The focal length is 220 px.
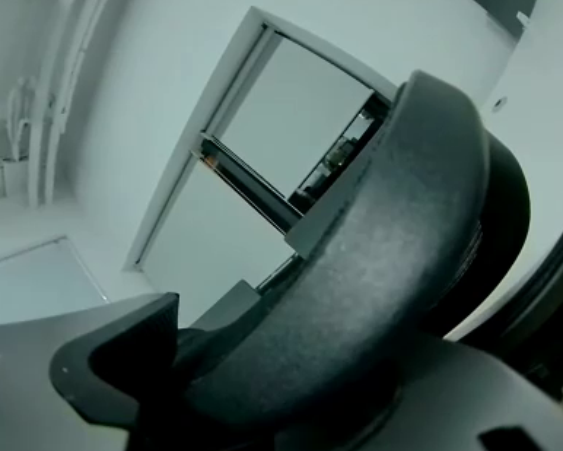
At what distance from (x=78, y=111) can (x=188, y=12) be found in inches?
55.26

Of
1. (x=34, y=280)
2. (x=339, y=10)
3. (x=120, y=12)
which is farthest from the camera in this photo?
(x=34, y=280)

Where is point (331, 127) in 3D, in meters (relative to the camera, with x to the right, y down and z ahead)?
(0.253, -0.452, 0.999)

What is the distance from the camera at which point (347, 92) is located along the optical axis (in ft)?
3.014

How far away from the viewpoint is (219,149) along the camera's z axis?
1.199 m

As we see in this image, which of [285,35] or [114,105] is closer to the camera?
[285,35]

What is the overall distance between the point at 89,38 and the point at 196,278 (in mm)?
1854

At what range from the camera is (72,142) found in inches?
54.24

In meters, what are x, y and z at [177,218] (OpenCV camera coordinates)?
(-0.708, -0.037, 1.400)

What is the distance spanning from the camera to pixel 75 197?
1619mm

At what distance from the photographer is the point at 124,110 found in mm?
1078

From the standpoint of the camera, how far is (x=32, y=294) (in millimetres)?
997

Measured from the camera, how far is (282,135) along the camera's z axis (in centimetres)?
107.0

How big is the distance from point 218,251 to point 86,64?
1.850 metres

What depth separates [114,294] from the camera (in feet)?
4.890

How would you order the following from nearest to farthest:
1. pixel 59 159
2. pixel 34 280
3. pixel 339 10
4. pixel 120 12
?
pixel 339 10
pixel 120 12
pixel 34 280
pixel 59 159

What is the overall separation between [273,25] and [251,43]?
14.2 centimetres

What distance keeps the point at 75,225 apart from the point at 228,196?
1.649 m

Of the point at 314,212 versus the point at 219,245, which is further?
the point at 219,245

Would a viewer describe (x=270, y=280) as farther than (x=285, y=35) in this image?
Yes

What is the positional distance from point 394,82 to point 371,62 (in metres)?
0.114

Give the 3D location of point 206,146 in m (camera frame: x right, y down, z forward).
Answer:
(-0.447, -0.478, 1.226)

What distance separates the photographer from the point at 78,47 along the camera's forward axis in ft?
2.418
